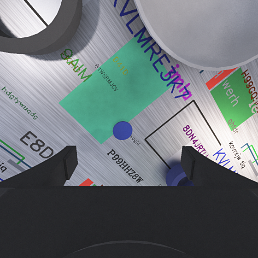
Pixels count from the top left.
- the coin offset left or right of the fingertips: left 0.8 cm
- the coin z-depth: 21.7 cm
